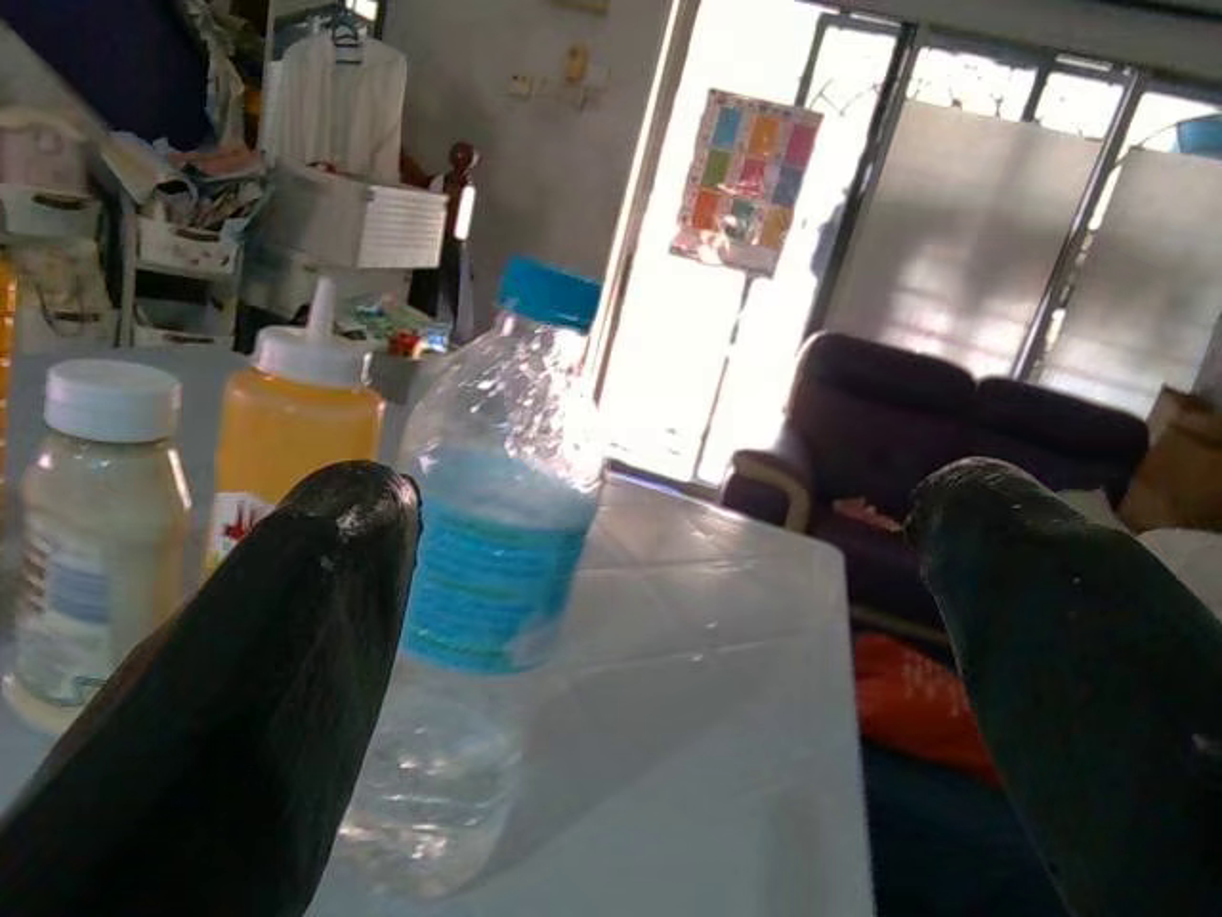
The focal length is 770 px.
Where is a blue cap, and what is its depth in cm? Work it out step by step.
Pixel: (545, 295)
Opposite edges: (502, 279), (596, 312)
Size in pixels = √((596 - 502)² + (312 - 279)²) = 100 px
True size ≈ 3.0 cm
Depth = focal length · true size / size in pixels = 770 · 3.0 / 100 = 23.1 cm
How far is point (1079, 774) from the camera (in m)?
0.068
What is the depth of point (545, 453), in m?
0.215
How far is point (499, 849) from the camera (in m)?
0.254
